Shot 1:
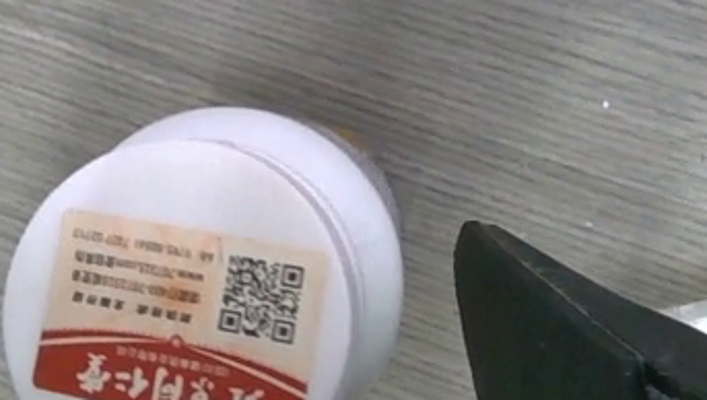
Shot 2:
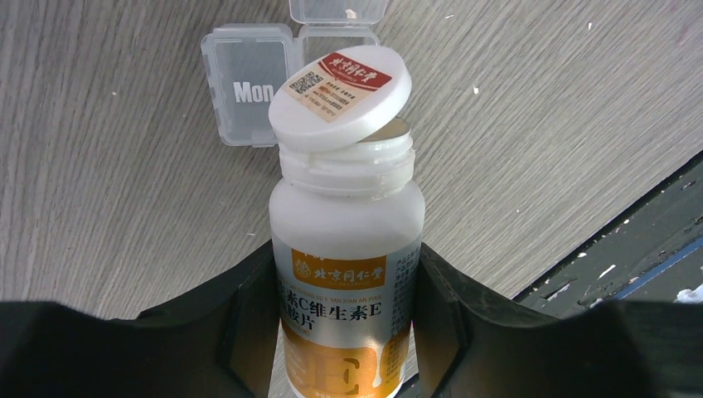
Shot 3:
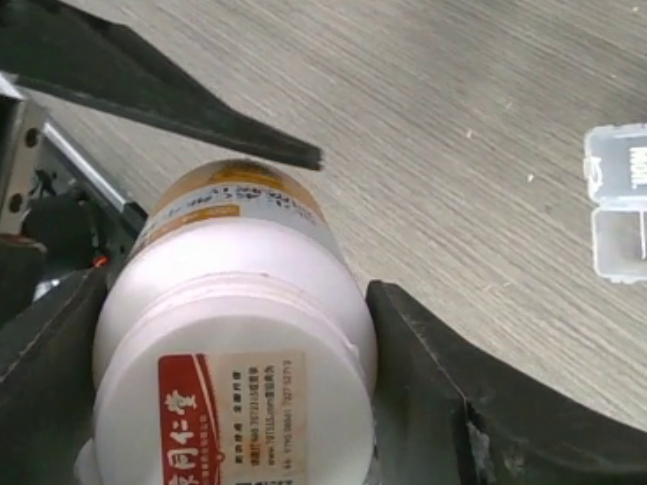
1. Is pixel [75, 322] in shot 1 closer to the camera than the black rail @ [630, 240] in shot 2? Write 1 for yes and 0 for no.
1
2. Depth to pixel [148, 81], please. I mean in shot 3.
166 mm
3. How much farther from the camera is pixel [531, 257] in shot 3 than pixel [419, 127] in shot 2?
181 mm
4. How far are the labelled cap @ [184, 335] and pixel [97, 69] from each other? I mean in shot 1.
124 mm
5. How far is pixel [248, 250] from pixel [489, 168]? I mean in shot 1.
114 mm
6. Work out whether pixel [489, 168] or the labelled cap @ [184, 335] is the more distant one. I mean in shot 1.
pixel [489, 168]
